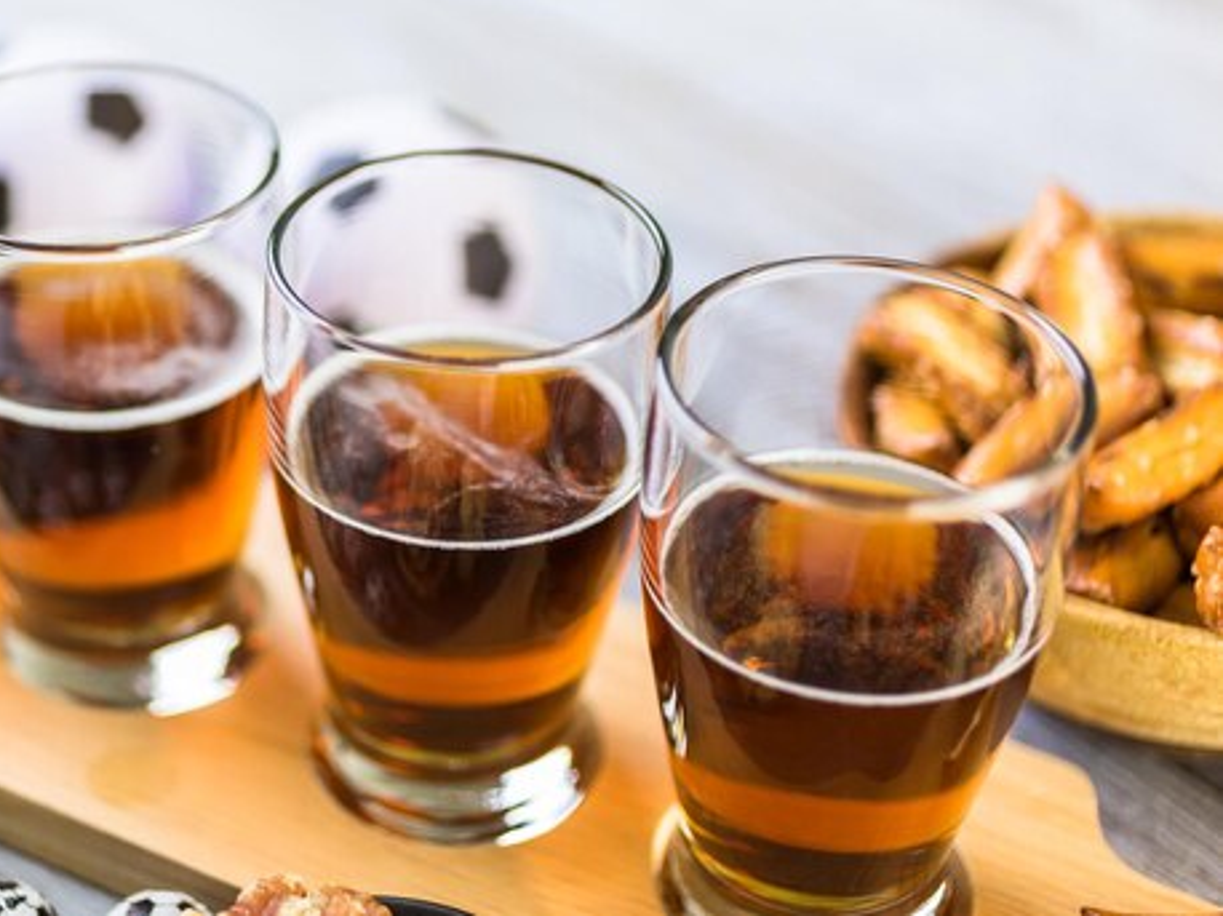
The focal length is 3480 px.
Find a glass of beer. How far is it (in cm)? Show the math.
Location: (463, 471)
Endpoints: (452, 839), (473, 150)
Size in pixels = √((473 − 452)² + (839 − 150)²) = 689 px
Actual size ≈ 11.1 cm
Depth = focal length × actual size ÷ size in pixels = 3480 × 11.1 ÷ 689 = 56.1 cm
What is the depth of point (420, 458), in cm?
55.5
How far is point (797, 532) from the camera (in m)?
0.517
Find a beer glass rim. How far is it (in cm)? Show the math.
Location: (874, 500)
Endpoints: (666, 367), (1093, 425)
Size in pixels = √((1093 − 666)² + (425 − 367)²) = 431 px
Actual size ≈ 6.3 cm
Depth = focal length × actual size ÷ size in pixels = 3480 × 6.3 ÷ 431 = 50.9 cm
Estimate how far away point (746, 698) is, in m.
0.524
